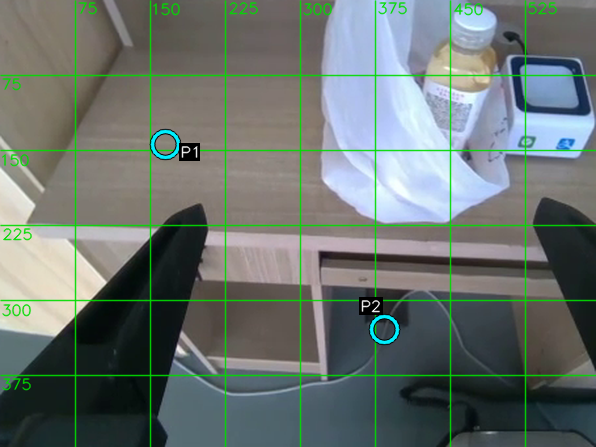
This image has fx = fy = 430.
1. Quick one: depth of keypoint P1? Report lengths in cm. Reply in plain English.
Seen from the camera, keypoint P1 lies at a depth of 53.2 centimeters.
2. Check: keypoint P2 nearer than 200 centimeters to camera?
yes
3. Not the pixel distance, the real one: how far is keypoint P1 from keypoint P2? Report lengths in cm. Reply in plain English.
The actual distance between keypoint P1 and keypoint P2 is close to 76.3 centimeters.
